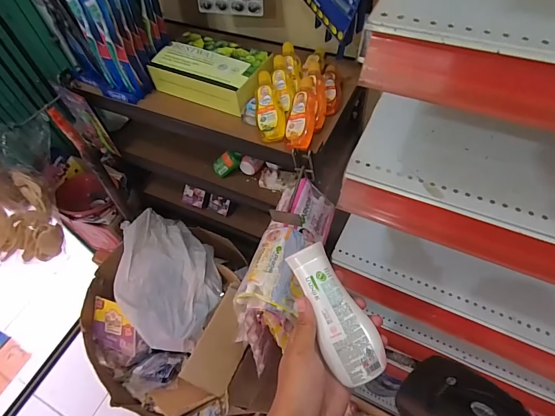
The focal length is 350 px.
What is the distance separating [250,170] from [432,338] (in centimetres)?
52.9

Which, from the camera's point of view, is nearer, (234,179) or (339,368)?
(339,368)

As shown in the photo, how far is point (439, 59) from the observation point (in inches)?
10.32

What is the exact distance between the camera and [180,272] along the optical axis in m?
0.935

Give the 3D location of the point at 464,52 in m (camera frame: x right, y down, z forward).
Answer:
(0.134, -0.111, 0.253)

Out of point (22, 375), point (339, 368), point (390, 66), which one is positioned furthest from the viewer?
point (22, 375)

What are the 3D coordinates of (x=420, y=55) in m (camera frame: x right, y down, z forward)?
(0.108, -0.114, 0.266)

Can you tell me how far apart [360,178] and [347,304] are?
15.1cm

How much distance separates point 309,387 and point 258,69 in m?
0.556

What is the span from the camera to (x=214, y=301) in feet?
2.970

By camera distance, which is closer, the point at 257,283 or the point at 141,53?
the point at 257,283

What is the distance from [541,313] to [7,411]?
1741 mm

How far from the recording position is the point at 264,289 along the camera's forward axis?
523mm

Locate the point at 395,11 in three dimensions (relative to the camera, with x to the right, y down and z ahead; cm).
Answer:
(9.3, -15.5, 27.9)

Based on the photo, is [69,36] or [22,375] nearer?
[69,36]

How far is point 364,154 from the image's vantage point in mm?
436

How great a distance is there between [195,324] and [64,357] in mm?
924

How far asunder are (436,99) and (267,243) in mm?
358

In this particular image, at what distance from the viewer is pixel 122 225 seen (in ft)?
3.402

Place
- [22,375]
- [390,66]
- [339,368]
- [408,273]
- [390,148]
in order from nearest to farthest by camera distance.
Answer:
[390,66] → [339,368] → [390,148] → [408,273] → [22,375]

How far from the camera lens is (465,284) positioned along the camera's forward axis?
0.566m

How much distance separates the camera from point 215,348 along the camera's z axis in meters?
0.779

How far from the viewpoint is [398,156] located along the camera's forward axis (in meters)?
0.428
